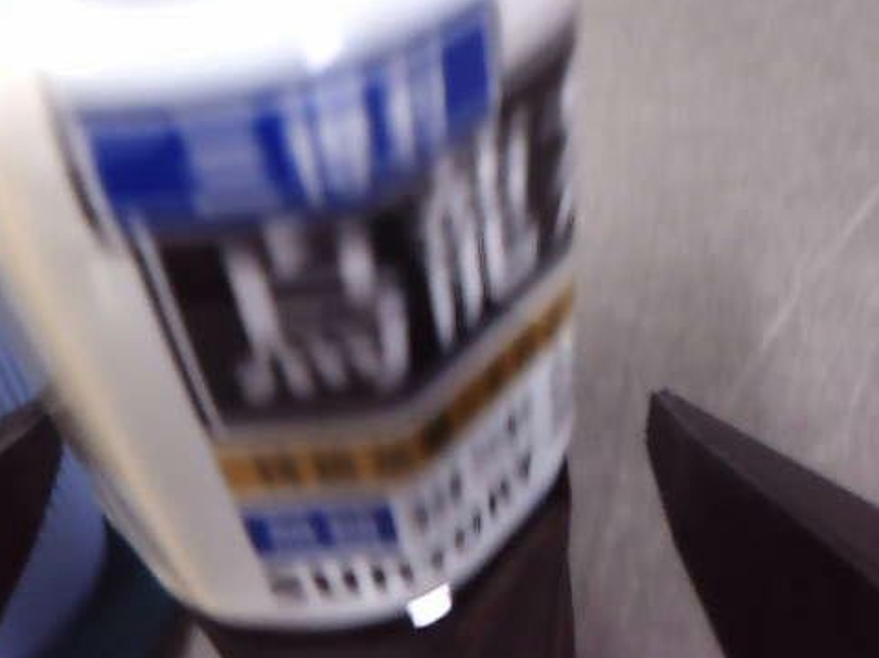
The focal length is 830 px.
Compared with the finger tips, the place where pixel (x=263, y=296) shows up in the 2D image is higher.
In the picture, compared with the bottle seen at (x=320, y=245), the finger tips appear lower.
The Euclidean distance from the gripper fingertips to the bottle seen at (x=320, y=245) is 0.056 meters.
